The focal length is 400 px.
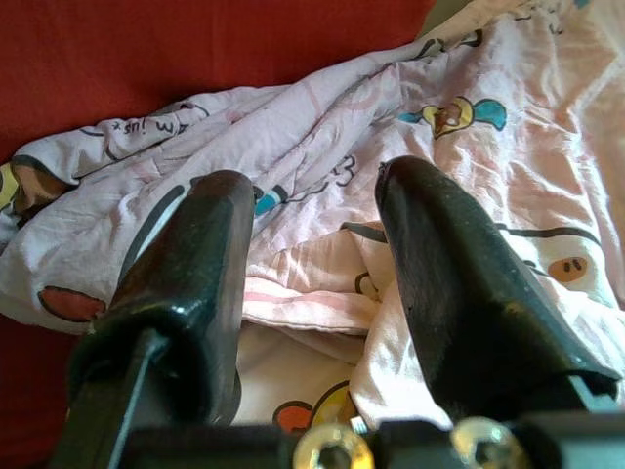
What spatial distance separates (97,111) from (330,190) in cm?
24.7

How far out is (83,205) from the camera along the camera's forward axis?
36.5 cm

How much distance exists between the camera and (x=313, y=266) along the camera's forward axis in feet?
1.088

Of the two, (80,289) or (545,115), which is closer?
(80,289)

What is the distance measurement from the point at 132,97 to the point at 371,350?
0.334 m

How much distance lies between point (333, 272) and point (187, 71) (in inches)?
10.17

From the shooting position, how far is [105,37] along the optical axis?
0.319m

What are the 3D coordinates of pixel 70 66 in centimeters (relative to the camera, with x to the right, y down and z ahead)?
(-19.7, -13.7, 32.2)

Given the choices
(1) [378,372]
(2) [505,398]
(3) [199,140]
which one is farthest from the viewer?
(3) [199,140]

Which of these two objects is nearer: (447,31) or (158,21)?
(158,21)

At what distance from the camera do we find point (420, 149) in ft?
1.527

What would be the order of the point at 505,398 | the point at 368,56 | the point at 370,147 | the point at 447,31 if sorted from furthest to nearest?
the point at 447,31, the point at 368,56, the point at 370,147, the point at 505,398

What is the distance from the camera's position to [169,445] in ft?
0.170

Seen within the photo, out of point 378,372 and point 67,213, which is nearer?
point 378,372

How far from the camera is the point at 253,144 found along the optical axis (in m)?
0.407

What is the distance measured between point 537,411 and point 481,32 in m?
0.650

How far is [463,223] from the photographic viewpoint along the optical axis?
0.065 m

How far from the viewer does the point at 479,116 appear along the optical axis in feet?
1.572

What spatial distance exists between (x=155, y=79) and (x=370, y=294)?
0.974ft

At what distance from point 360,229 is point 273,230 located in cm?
9.9

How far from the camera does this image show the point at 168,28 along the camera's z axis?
343mm

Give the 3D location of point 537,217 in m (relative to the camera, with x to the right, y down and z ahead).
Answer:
(0.244, -0.015, 0.414)

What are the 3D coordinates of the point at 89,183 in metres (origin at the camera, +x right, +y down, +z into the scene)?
(-0.213, -0.047, 0.377)
